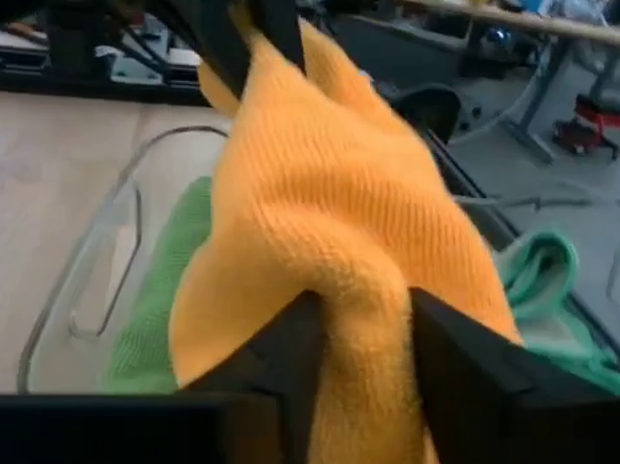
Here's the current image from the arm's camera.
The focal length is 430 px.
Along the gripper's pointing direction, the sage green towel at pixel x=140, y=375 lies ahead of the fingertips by 0.03 m.
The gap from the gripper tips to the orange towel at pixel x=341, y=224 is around 0.02 m.
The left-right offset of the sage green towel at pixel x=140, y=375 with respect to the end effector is 0.07 m left.
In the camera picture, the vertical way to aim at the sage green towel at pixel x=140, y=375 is down.
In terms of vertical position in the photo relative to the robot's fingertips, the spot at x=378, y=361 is further down.
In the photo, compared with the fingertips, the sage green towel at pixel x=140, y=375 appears lower.
